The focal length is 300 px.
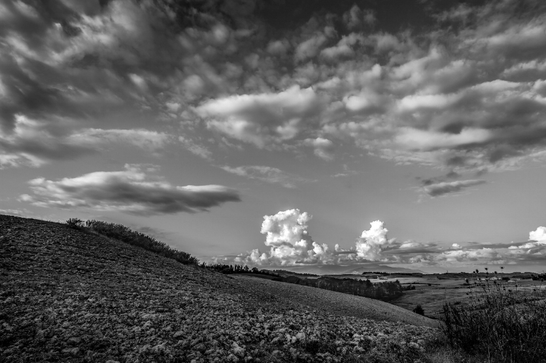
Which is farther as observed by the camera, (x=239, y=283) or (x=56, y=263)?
(x=239, y=283)

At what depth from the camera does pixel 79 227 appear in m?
13.3

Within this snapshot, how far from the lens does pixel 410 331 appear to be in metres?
7.75

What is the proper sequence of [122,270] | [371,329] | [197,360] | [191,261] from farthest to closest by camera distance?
[191,261], [122,270], [371,329], [197,360]

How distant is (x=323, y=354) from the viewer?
17.1 ft

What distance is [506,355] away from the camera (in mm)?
5328

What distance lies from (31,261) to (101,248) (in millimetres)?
2821

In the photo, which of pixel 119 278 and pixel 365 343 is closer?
pixel 365 343

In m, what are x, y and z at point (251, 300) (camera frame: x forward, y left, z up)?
(8.53, 0.59, -3.38)

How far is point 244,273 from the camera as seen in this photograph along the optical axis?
22.0 meters

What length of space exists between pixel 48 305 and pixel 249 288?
20.7ft

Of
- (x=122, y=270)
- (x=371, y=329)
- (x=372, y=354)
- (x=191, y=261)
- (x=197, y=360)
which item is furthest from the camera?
(x=191, y=261)

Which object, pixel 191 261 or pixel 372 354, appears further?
pixel 191 261

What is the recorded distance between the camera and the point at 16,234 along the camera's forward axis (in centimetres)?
995

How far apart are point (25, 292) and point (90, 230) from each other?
8425mm

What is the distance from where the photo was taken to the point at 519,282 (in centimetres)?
876

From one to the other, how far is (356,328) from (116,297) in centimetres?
552

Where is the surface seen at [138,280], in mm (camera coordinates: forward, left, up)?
(8238, 3583, -2688)

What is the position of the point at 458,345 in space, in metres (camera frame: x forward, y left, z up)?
(6.22, -3.92, -3.49)

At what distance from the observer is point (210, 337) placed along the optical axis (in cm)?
516

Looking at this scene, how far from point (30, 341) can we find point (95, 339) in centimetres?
80

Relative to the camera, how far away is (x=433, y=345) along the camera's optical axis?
6471mm

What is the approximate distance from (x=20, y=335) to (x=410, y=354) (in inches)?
259
